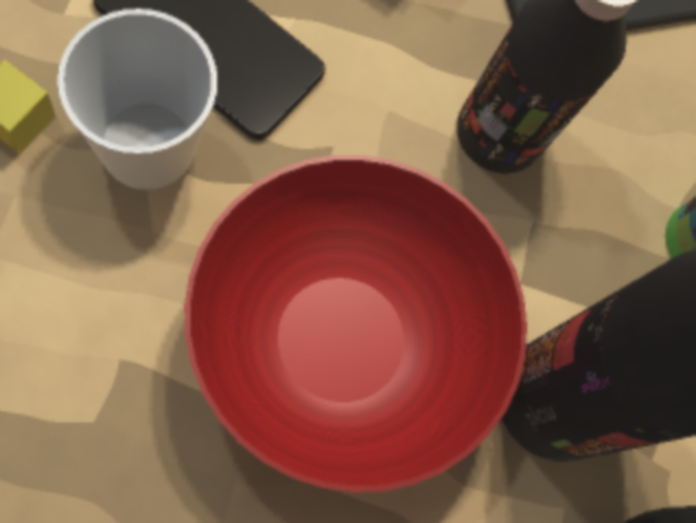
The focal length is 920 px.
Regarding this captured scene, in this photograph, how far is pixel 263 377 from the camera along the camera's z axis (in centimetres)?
53.6

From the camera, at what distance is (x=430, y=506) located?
53.9cm

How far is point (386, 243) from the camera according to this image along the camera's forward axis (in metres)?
0.564

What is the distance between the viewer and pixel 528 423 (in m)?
0.524

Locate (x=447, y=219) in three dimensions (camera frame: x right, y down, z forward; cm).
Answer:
(5.7, -2.3, 54.1)

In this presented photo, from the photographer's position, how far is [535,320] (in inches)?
22.92

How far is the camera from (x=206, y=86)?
1.689 feet

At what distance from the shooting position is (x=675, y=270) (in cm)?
38.9

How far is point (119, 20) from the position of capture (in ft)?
1.664

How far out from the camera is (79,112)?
0.515m
